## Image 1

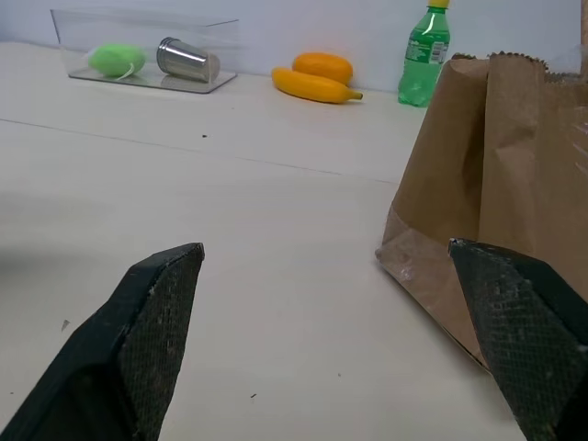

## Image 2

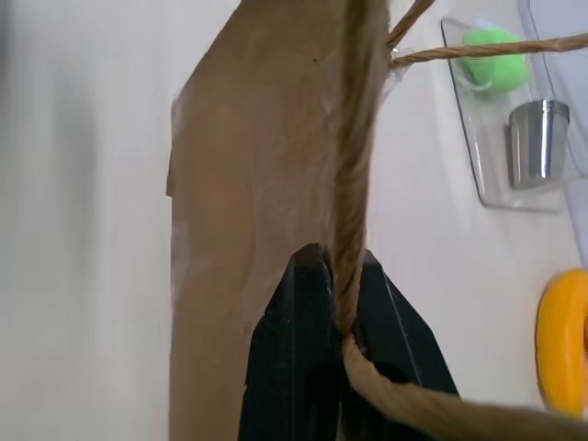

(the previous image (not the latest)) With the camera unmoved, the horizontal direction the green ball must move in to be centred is right.
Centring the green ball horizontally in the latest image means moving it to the left.
